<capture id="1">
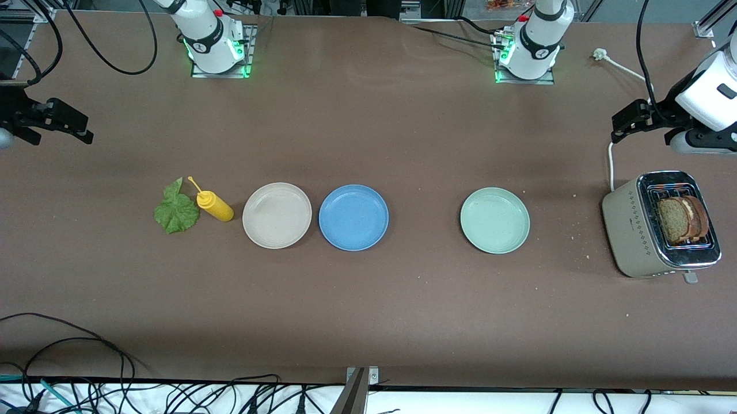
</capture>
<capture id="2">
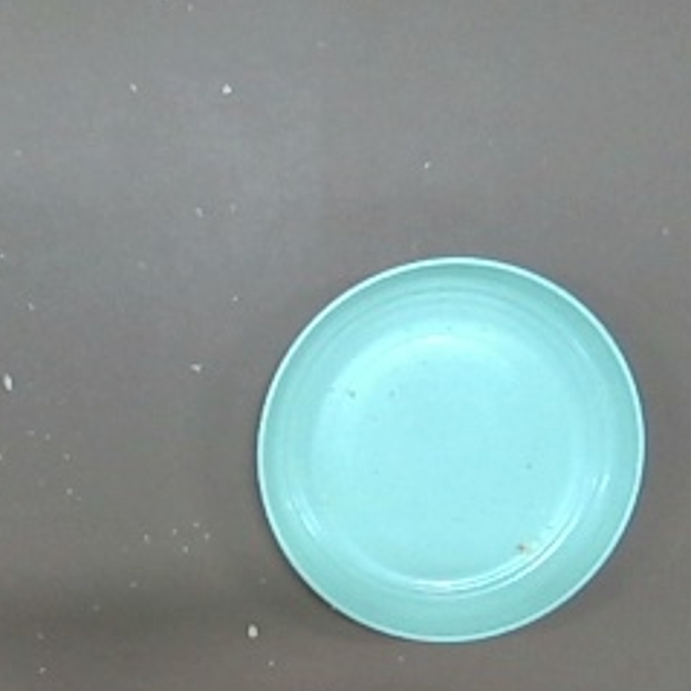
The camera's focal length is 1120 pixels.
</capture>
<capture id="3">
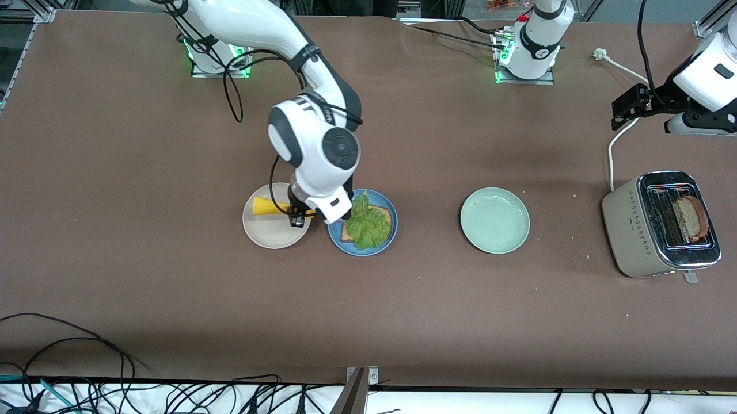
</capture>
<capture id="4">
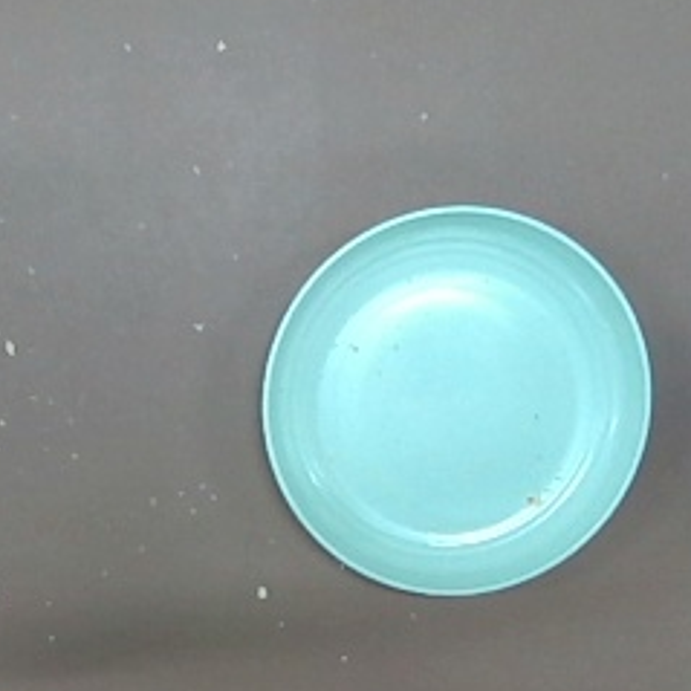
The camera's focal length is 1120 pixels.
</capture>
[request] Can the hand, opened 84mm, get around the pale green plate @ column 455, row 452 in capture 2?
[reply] no
